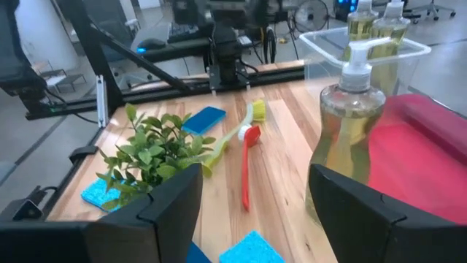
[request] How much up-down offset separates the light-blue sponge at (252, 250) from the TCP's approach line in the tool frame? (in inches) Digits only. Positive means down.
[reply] +7.7
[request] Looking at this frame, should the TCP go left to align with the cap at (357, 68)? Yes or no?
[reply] No.
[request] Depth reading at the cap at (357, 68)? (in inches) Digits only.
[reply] 8.9
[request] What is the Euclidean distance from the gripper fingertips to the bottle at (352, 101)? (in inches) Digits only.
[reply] 6.7
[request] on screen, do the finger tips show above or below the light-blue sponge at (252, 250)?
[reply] Above.
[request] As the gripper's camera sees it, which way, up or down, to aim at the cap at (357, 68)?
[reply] up
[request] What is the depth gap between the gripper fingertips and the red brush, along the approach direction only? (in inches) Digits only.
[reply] 14.8
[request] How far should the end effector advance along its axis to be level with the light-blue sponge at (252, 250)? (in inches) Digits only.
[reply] 5.3
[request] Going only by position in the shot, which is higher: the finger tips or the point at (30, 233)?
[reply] The finger tips.
